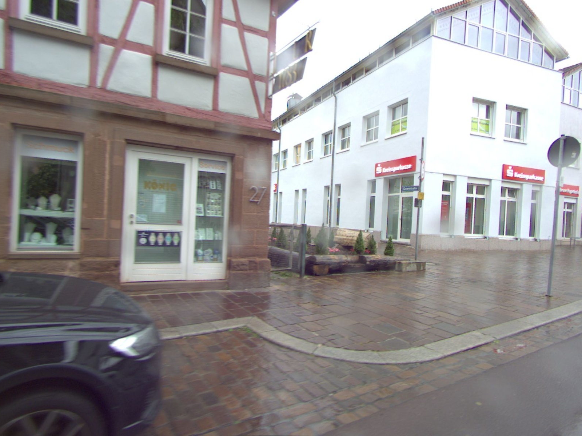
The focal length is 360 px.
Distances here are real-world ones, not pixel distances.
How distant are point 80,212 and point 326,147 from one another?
20.6 metres

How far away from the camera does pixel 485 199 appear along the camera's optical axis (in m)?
17.5

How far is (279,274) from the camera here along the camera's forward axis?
26.2ft

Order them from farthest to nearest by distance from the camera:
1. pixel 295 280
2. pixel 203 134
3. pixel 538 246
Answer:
pixel 538 246
pixel 295 280
pixel 203 134

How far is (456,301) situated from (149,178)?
15.1 meters

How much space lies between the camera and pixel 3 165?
15.6 feet

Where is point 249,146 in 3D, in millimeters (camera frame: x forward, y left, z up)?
(6609, 777, 1270)

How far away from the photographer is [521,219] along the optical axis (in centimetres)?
1838

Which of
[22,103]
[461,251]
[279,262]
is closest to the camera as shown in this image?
[22,103]

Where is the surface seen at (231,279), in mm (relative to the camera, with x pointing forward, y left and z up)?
(6401, 1073, -1061)

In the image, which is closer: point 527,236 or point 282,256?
point 282,256

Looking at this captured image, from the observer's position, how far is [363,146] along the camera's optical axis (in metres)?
19.8

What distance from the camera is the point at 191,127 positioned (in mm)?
6047

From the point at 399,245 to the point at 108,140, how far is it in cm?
1448

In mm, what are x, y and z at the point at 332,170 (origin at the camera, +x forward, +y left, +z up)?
(22836, -2609, 2896)

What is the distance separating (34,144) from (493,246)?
18.4 metres

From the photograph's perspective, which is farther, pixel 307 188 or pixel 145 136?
pixel 307 188

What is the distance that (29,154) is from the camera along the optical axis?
5.21 metres

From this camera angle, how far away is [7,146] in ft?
15.6

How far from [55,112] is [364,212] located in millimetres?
16421

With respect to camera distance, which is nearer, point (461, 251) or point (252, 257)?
point (252, 257)

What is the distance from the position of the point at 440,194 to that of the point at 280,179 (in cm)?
1614

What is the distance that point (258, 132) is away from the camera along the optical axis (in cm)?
659
